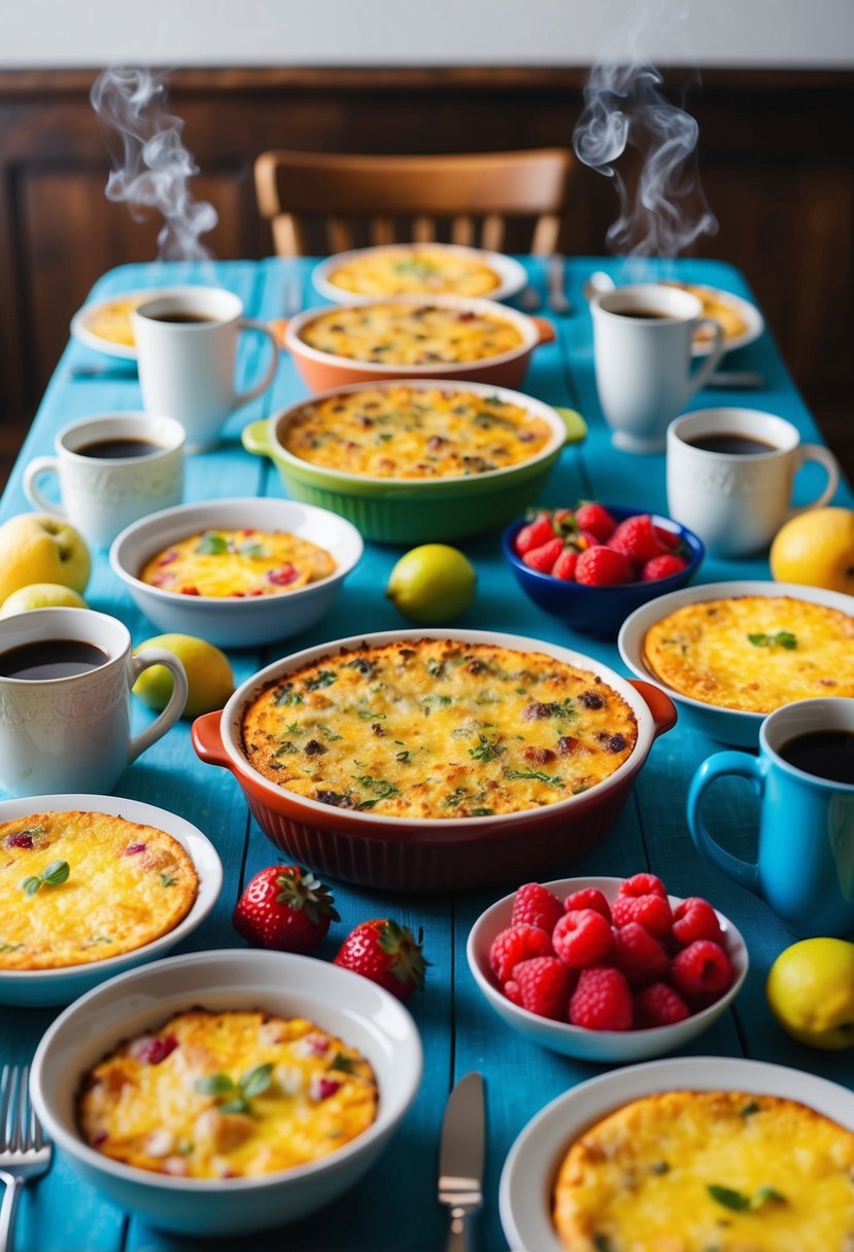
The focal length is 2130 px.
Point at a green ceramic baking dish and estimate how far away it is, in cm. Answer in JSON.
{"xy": [417, 496], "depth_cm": 157.5}
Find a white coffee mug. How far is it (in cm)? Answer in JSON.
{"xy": [738, 476], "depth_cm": 157.4}
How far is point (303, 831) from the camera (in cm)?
119.0
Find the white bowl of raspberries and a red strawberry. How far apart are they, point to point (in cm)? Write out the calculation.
White bowl of raspberries: at (608, 966), depth ≈ 107.1 cm
Red strawberry: at (284, 909), depth ≈ 113.0 cm
Gap in the image plane ≈ 16.8 cm
Depth gap = 113.0 - 107.1 = 5.9 cm
Total distance = √(gap in the image plane² + depth gap²) = √(16.8² + 5.9²) = 17.8 cm
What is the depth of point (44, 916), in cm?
112.6
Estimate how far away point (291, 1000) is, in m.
1.067
